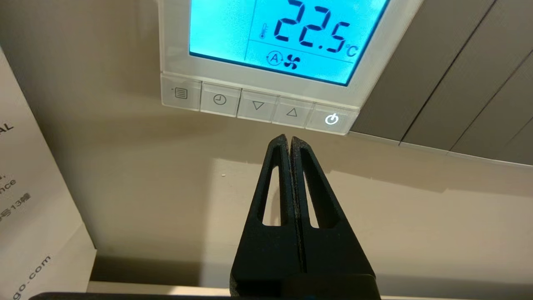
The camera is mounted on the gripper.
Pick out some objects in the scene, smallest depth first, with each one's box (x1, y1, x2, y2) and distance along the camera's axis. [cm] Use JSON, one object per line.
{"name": "white digital thermostat", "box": [159, 0, 423, 135], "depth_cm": 10.5}
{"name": "white printed paper", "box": [0, 51, 96, 300], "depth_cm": 15.6}

